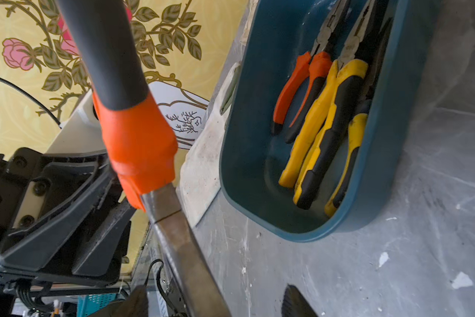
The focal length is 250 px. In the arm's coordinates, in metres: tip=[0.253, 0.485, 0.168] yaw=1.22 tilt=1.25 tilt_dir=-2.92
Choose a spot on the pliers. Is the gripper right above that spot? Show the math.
Pliers: pixel (347, 73)
Where the gripper would land: (413, 297)
Offset right in the image ≈ 0.013 m, ignoring height (the point only appears left of the landing spot because of the viewpoint)
Offset up in the image ≈ 0.156 m
Image right, in the arm's axes = (cos(yaw), sin(yaw)) = (cos(1.22), sin(1.22)) = (0.344, 0.939)
Image up, in the arm's axes = (-sin(yaw), cos(yaw)) = (-0.939, 0.344)
Move = offset right × image right + offset up × image up = 0.013 × (0.344, 0.939) + 0.156 × (-0.939, 0.344) = (-0.142, 0.066) m
Goal = tip + move = (0.253, 0.485) + (-0.142, 0.066) = (0.111, 0.551) m
Distance to move = √((-0.142)² + 0.066²) = 0.157 m
Lined up (within 0.02 m)? 0.157 ≥ 0.02, so no
